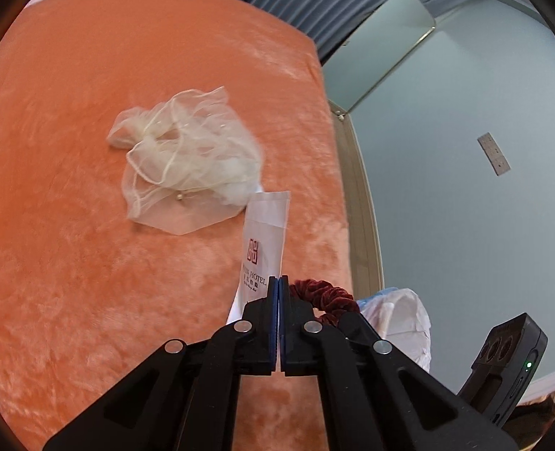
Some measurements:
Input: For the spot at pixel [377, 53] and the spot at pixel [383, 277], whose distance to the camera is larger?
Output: The spot at pixel [377, 53]
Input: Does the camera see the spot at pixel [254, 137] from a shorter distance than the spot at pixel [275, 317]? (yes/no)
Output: No
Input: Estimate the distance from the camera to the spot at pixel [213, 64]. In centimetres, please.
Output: 35.3 centimetres
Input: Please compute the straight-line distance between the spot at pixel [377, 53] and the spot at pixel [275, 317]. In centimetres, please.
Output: 212.3 centimetres
